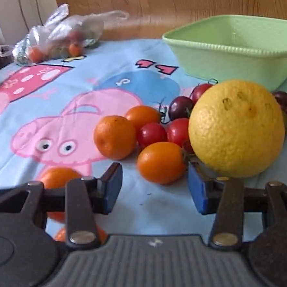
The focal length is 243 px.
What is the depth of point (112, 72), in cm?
37.3
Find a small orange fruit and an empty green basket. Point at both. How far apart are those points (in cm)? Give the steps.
Small orange fruit: at (161, 162), depth ≈ 16.2 cm
Empty green basket: at (237, 50), depth ≈ 22.0 cm
Difference across the image ≈ 12.0 cm
Depth difference = 22.0 − 16.2 = 5.8 cm
Distance = √(difference across the image² + depth difference²) = √(12.0² + 5.8²) = 13.3 cm
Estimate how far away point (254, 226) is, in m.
0.119
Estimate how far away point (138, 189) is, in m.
0.174
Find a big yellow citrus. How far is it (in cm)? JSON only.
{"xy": [237, 128], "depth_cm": 13.3}
